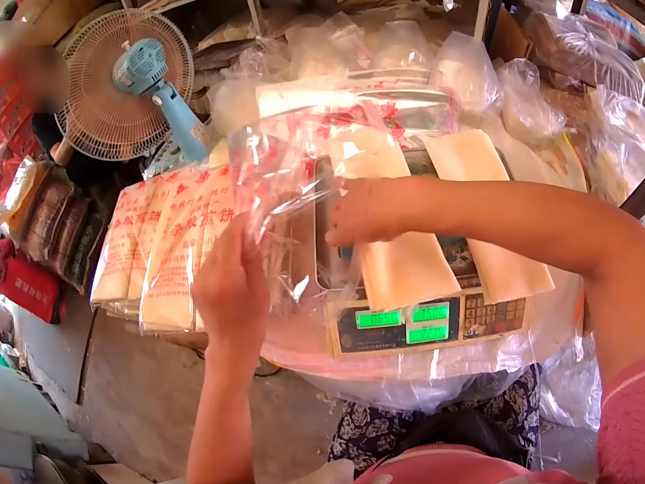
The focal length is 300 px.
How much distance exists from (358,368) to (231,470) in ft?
0.868

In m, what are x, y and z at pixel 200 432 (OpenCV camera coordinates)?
(-0.137, 0.196, 0.251)

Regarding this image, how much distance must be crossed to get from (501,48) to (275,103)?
882 millimetres

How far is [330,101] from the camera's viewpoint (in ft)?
2.062

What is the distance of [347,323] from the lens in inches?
16.42

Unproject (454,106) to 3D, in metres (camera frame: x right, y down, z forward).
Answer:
(0.296, -0.316, 0.595)

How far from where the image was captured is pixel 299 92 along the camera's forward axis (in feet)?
2.059

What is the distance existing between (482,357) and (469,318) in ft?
0.282

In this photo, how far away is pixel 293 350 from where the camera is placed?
1.540 ft

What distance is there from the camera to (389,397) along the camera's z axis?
43.0 cm

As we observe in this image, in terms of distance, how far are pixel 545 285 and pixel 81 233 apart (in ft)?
5.957

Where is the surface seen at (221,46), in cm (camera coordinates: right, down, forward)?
(-43.1, -76.7, 96.4)

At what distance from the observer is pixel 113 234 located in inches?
20.72

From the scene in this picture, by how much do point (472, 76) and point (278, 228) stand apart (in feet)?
1.809

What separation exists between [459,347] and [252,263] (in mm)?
353

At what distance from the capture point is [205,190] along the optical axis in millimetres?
504

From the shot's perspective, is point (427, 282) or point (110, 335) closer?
point (427, 282)

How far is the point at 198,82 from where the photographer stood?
0.833 metres

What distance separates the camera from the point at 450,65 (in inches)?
23.34
